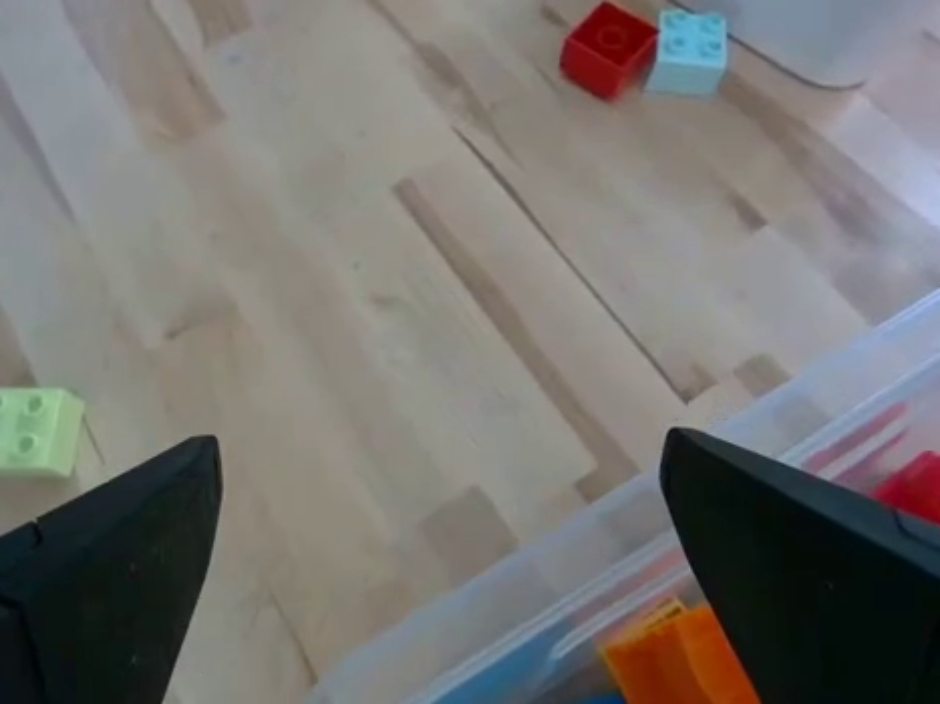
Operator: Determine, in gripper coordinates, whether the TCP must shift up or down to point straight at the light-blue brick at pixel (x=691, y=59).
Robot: It's up in the gripper's frame.
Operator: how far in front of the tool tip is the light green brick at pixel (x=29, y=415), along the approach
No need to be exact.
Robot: 13 centimetres in the pointing direction.
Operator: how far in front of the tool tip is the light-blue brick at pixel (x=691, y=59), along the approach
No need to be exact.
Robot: 24 centimetres in the pointing direction.
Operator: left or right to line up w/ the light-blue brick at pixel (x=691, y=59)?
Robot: The answer is right.
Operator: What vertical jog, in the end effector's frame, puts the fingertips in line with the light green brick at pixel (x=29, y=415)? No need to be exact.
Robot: You'd move 5 centimetres down.
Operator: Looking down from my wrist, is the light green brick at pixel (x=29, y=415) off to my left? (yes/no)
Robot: Yes.
